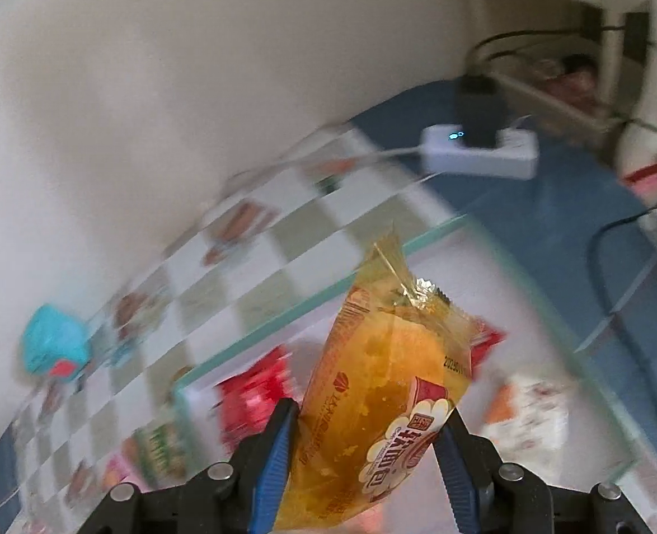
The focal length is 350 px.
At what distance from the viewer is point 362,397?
83 millimetres

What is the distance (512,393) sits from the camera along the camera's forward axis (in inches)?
7.02

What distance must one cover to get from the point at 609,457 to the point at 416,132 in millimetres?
375

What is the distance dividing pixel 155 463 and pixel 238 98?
384 mm

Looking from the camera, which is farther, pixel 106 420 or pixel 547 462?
pixel 106 420

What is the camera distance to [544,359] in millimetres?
200

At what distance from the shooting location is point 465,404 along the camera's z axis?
0.205m

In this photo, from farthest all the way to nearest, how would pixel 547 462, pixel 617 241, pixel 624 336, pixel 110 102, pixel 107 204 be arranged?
pixel 107 204, pixel 110 102, pixel 617 241, pixel 624 336, pixel 547 462

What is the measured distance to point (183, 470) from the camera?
23.8 centimetres

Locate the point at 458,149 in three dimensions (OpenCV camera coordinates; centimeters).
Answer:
(12.1, -11.7, 30.3)

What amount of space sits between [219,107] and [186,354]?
272mm

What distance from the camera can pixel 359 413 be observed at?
0.083 m

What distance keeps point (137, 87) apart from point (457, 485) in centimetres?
41.1

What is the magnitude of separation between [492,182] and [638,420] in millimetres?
249

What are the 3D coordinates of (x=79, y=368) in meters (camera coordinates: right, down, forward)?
(-0.353, 0.124, 0.373)

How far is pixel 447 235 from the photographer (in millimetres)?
266

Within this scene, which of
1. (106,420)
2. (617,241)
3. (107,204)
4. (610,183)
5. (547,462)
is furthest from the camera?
(107,204)

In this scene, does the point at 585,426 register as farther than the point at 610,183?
No

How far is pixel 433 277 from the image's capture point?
26.6cm

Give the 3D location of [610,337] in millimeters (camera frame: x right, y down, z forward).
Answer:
(209, 45, 189)

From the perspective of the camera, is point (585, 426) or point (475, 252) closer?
point (585, 426)

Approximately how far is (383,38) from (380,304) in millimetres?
426

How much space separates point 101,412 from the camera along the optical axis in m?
0.324
